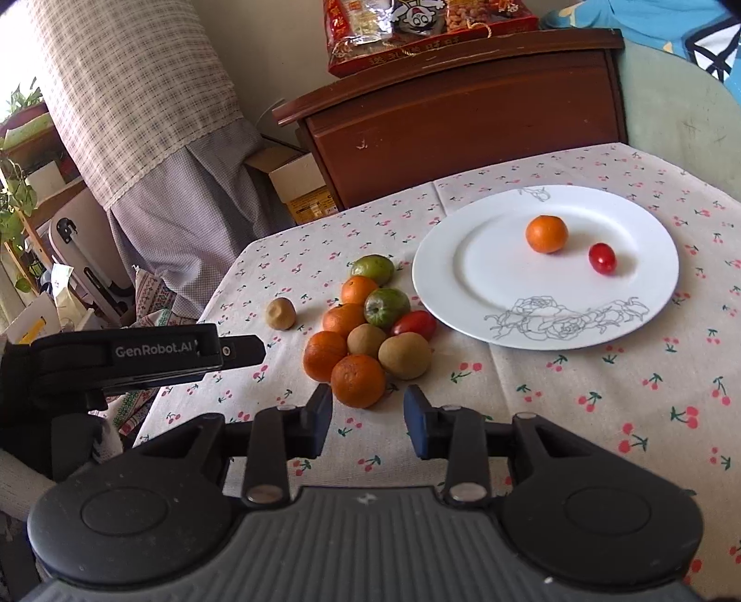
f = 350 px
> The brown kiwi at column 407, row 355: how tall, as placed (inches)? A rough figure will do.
1 inch
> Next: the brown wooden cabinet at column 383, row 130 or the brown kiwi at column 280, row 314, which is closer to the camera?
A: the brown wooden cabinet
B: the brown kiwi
B
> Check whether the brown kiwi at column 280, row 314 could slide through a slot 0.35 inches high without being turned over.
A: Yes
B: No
B
